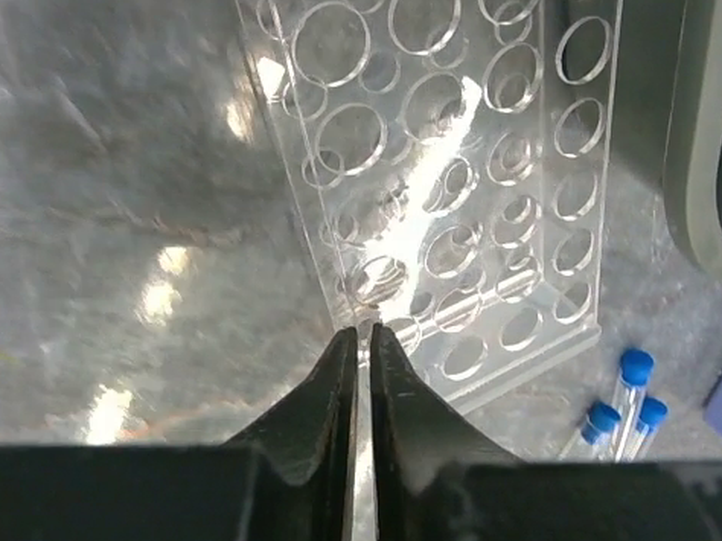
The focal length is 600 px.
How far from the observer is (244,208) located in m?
0.15

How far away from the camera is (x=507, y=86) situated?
0.542 feet

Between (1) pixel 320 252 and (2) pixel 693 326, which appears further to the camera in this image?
(2) pixel 693 326

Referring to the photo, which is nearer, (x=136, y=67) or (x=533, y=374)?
(x=136, y=67)

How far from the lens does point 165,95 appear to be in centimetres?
12.8

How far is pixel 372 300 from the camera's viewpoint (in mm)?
187

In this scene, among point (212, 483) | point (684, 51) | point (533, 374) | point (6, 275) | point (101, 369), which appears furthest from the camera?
point (533, 374)

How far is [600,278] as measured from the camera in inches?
9.23

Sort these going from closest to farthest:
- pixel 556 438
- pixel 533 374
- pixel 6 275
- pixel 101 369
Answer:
pixel 6 275
pixel 101 369
pixel 533 374
pixel 556 438

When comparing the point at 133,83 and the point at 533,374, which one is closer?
the point at 133,83

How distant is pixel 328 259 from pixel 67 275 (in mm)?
67

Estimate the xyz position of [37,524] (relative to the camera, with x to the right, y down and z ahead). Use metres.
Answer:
(-0.017, 0.014, 0.032)

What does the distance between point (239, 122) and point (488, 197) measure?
83 millimetres

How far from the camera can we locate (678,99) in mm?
111

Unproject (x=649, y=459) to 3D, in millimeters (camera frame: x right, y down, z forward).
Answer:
(16, 11, 34)

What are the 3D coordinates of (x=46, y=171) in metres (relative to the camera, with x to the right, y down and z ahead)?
(-0.066, -0.021, 0.126)

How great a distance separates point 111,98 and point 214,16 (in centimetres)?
2.7

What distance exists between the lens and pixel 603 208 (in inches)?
8.34

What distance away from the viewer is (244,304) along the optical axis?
16.6cm

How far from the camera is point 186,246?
14.9 cm

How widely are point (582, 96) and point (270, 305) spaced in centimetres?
11.2
